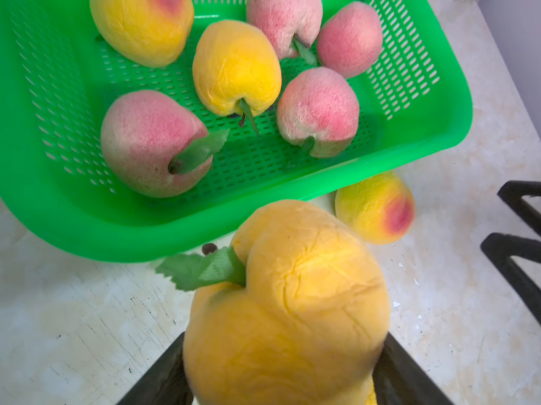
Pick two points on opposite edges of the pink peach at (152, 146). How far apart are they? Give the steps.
Real size: about 6.3 cm
Edge pixels: (126, 184), (182, 106)
Size in pixels = sqrt((182 - 126)^2 + (184 - 106)^2) = 96 px
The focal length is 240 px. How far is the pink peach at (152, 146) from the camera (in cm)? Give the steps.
Distance from the camera = focal length * real size / size in pixels = 240 * 6.3 / 96 = 15.8 cm
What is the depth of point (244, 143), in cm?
25.1
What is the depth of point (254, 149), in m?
0.253
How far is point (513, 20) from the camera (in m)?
0.530
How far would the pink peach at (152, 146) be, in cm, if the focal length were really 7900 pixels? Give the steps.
Distance from the camera = focal length * real size / size in pixels = 7900 * 6.3 / 96 = 518.4 cm
